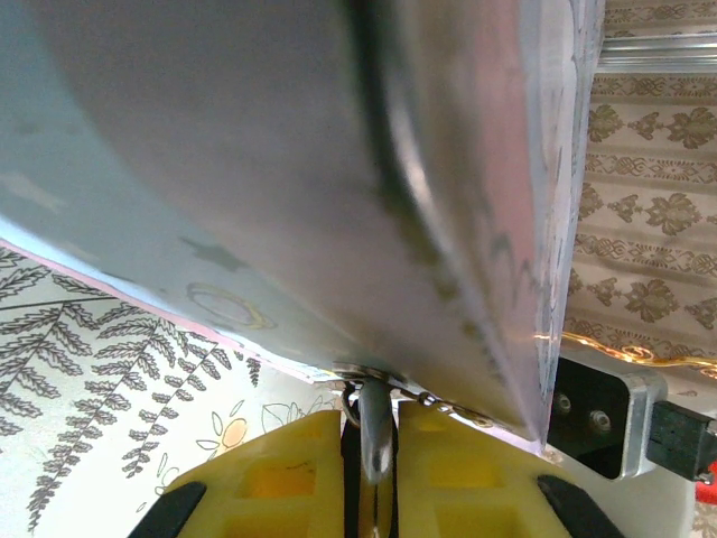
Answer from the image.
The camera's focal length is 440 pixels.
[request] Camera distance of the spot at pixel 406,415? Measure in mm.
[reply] 85 millimeters.
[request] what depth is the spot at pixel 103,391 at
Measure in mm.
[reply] 103 millimeters.
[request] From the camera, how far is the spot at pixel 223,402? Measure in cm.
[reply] 13.9 centimeters.
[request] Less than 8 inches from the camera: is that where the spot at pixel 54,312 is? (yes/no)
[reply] Yes.
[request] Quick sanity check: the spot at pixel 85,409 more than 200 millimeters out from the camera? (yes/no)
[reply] No.
